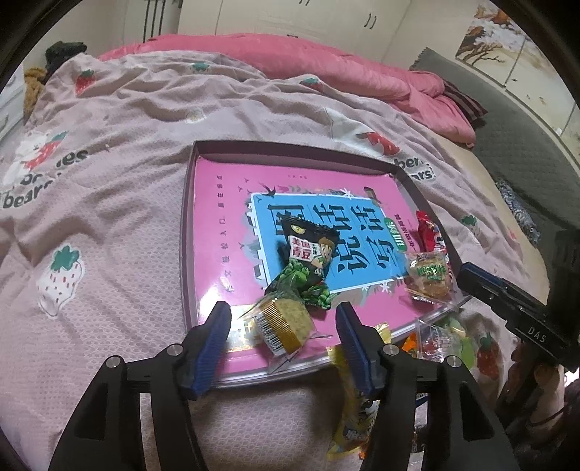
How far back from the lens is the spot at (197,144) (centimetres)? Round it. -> 21 cm.
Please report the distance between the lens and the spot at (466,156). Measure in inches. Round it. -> 32 in.
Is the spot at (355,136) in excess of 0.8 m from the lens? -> No.
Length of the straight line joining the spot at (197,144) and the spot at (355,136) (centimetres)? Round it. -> 27 cm.
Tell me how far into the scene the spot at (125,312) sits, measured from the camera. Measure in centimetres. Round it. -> 12 cm.
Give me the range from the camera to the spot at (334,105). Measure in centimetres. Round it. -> 38 cm.
